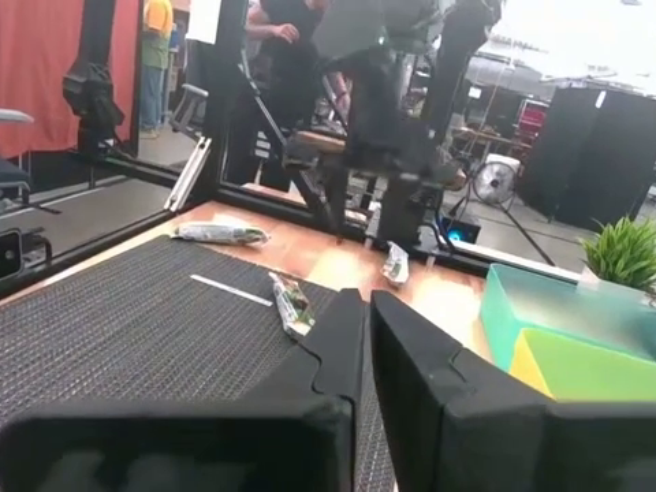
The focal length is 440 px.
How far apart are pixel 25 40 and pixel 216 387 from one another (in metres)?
2.579

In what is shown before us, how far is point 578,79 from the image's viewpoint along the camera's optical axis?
14.233 feet

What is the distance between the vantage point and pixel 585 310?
2.010 ft

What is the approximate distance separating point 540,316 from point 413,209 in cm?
24.6

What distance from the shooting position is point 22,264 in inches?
16.31

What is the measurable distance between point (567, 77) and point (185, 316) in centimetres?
498.5

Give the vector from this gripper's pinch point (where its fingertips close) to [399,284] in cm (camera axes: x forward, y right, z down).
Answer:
(50.4, 8.8, 3.5)

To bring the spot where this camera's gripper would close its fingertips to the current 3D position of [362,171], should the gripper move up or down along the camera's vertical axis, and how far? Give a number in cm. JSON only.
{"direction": "up", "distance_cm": 9.5}

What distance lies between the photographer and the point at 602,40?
420.1cm

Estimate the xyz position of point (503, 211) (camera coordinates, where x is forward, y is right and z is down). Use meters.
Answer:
(4.834, 1.912, -0.380)

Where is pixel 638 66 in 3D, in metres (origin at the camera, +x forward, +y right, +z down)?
(4.176, 2.950, -1.705)

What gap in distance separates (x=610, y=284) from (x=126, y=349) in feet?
2.065

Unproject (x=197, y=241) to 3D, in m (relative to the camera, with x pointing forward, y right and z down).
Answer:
(0.602, -0.177, -0.006)

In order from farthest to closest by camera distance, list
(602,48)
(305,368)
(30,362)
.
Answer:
(602,48), (30,362), (305,368)

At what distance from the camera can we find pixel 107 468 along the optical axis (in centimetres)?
3.5

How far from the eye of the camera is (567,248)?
407.9 cm

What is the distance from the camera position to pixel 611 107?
435.0cm

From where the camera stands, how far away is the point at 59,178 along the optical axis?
8.728ft

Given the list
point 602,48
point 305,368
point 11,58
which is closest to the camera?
point 305,368

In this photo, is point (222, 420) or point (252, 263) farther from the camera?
point (252, 263)

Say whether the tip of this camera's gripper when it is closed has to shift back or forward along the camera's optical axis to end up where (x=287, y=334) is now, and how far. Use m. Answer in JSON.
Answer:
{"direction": "forward", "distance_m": 0.326}

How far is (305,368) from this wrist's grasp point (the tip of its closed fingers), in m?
0.043

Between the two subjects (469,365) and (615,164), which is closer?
(469,365)

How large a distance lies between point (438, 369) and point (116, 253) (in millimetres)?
522

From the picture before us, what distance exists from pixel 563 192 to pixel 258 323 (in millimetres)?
4989

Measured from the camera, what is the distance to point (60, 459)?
35mm
